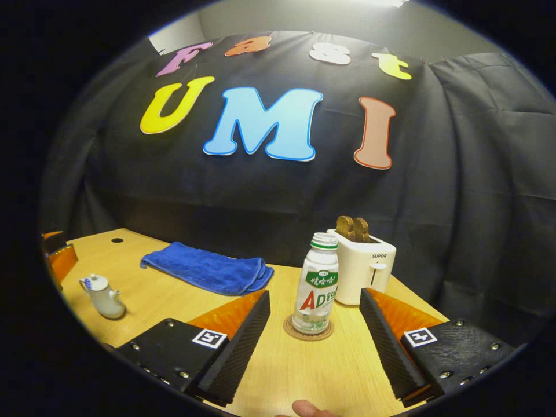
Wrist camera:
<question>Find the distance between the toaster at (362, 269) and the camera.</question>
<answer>Approx. 12.9 inches.</answer>
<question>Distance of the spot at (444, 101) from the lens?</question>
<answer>Approx. 17.1 inches.</answer>
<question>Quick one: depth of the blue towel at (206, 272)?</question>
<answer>Approx. 16.1 inches.</answer>
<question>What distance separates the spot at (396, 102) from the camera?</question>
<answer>Approx. 19.4 inches.</answer>
